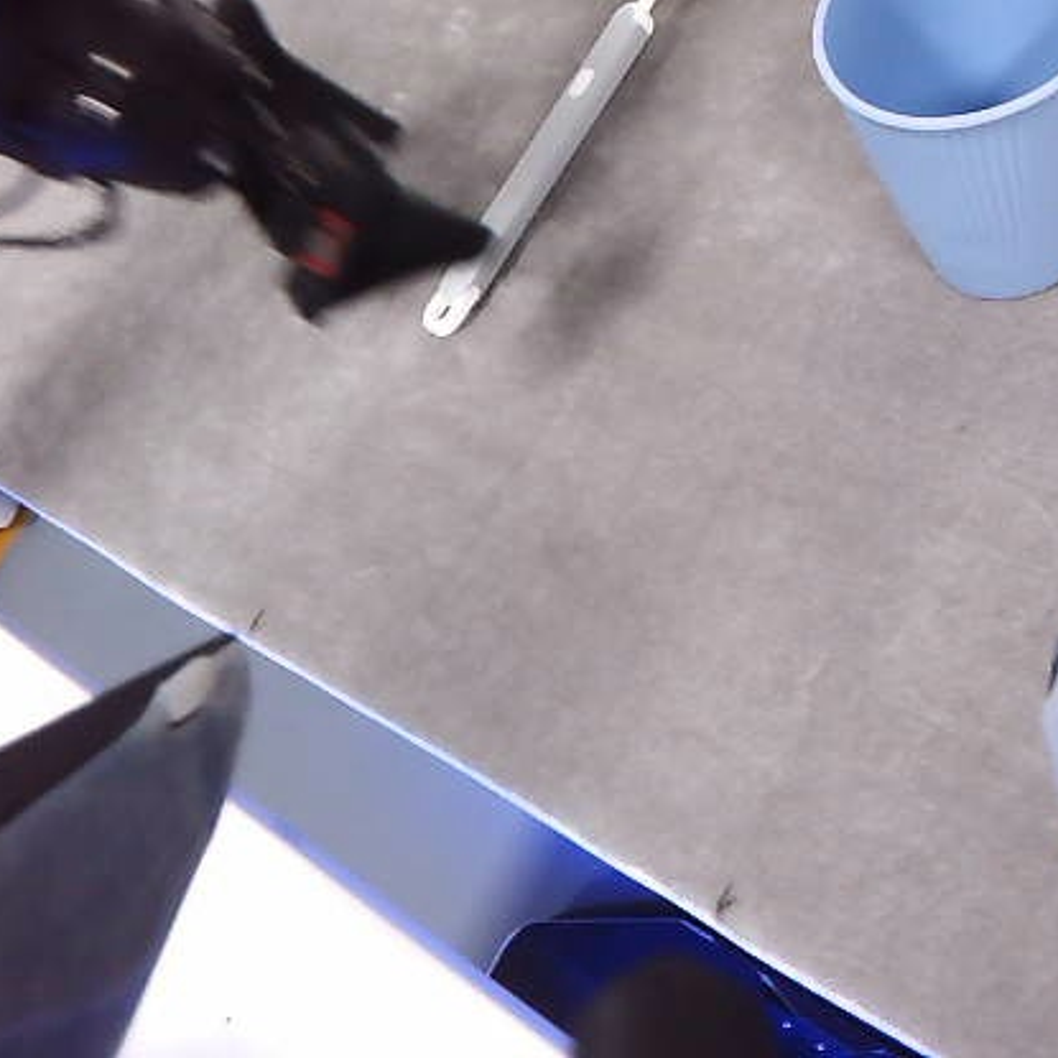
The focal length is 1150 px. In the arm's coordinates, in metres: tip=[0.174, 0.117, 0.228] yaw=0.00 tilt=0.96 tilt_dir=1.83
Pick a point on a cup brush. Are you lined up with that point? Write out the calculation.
Cup brush: pixel (587, 98)
Where the gripper would land, going straight down: (923, 938)
Offset right in the picture ≈ -0.103 m
Offset up in the picture ≈ 0.335 m
Picture right, in the arm's axes = (cos(yaw), sin(yaw)) = (cos(0.00), sin(0.00)) = (1.000, 0.000)
Picture up, in the arm's axes = (-sin(yaw), cos(yaw)) = (0.000, 1.000)
Move = offset right × picture right + offset up × picture up = -0.103 × (1.000, 0.000) + 0.335 × (0.000, 1.000) = (-0.103, 0.335) m
Goal = tip + move = (0.174, 0.117) + (-0.103, 0.335) = (0.071, 0.452) m
Length of the move = √((-0.103)² + 0.335²) = 0.350 m
Lined up (within 0.02 m)? 0.350 ≥ 0.02, so no
